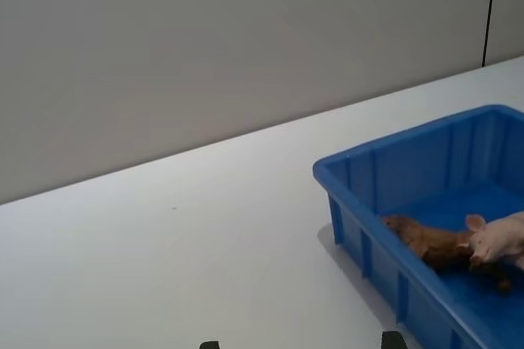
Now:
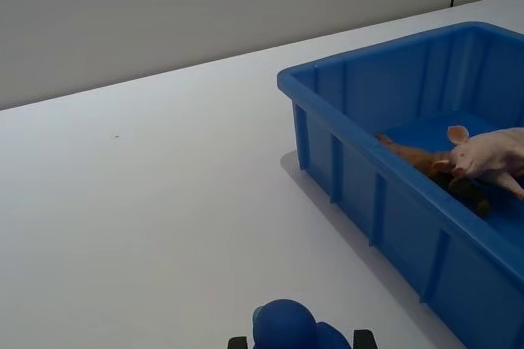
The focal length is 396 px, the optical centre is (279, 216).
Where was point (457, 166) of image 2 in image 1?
[475, 253]
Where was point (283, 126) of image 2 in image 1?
[320, 197]
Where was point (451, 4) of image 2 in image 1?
[483, 64]
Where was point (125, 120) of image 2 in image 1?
[180, 190]
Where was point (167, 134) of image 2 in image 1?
[217, 205]
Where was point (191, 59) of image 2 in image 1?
[237, 127]
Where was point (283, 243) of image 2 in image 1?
[319, 316]
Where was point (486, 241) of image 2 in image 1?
[488, 346]
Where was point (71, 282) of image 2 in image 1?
out of view
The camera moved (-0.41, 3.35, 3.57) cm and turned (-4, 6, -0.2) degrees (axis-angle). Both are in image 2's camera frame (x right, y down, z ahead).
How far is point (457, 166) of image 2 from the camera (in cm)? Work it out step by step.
Same point in image 1: (475, 253)
Lens distortion: small
Corrected for the turn = (475, 253) rotated by (4, -6, 0.2) degrees = (425, 225)
Disparity in y = 225 - 166 = 59 px
Pixels from centre = 225 - 216 = 9 px
Depth = (focal length × move down - pixels from centre × move ahead) / disparity = (396 × 3.35 - 9 × 3.57) / 59 = (1326.6 - 32.13) / 59 = 1294.47 / 59 = 21.9 cm
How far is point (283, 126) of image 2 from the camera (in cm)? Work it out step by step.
Same point in image 1: (320, 197)
Lens distortion: small
Corrected for the turn = (320, 197) rotated by (4, -6, 0.2) degrees = (279, 169)
Disparity in y = 169 - 126 = 43 px
Pixels from centre = 169 - 216 = -47 px
Depth = (focal length × move down - pixels from centre × move ahead) / disparity = (396 × 3.35 - (-47) × 3.57) / 43 = (1326.6 - (-167.79)) / 43 = 1494.39 / 43 = 34.8 cm
